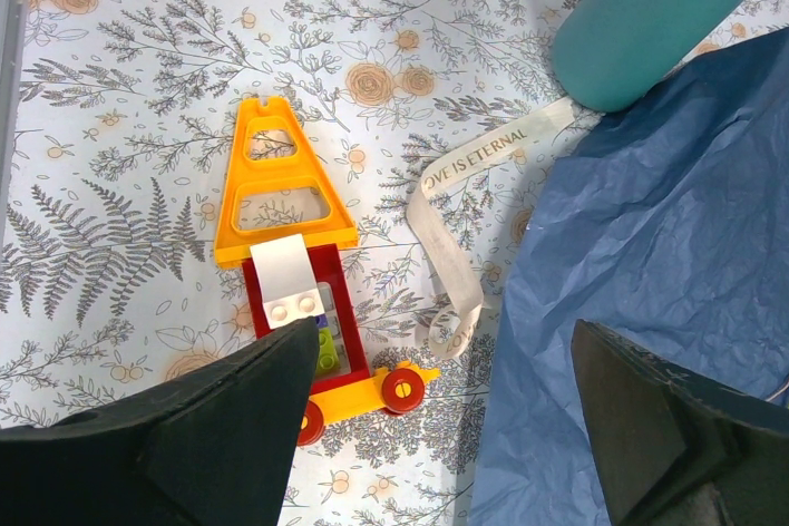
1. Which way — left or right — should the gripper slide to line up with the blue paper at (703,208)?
right
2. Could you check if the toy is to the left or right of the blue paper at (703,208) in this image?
left
